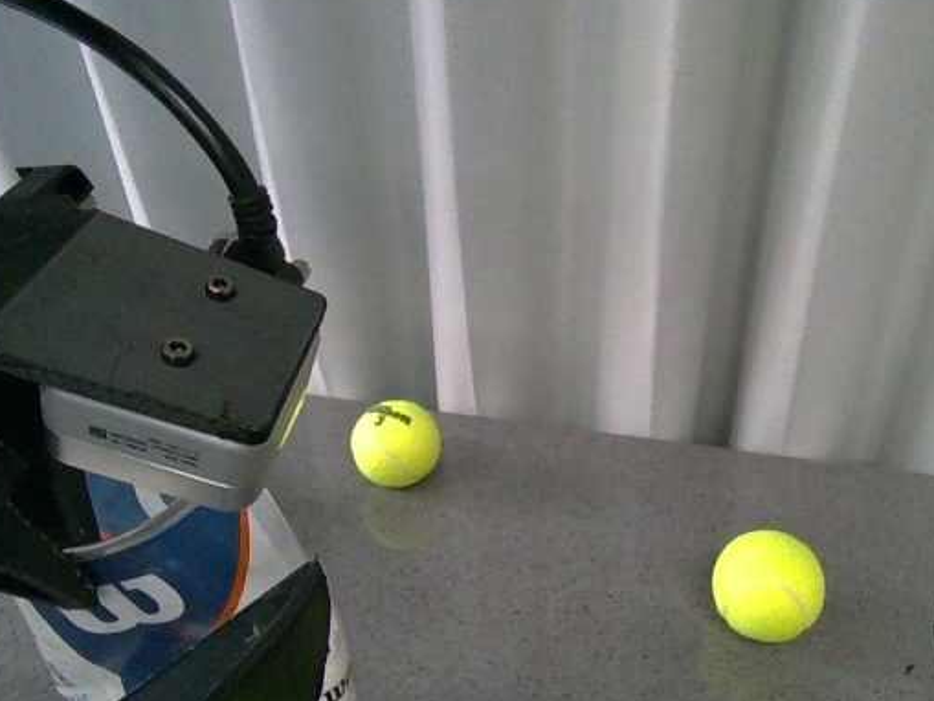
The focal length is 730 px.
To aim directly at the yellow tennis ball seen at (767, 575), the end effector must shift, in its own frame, down.
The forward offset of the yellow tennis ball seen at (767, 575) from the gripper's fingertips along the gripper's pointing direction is 252 millimetres.
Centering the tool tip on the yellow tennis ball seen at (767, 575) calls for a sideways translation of 112 millimetres right.
